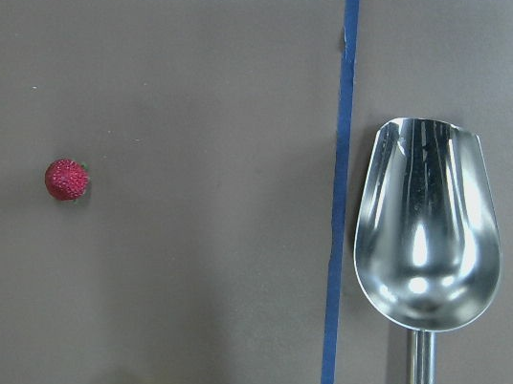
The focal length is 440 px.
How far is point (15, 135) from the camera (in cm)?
35.2
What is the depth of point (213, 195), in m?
0.345
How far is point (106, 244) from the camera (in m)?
0.354
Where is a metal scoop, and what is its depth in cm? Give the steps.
Location: (425, 232)
Endpoints: (354, 265), (501, 265)
Size in pixels = 501 - 354 = 147 px
True size ≈ 10.2 cm
Distance from the camera = focal length · true size / size in pixels = 440 · 10.2 / 147 = 30.5 cm
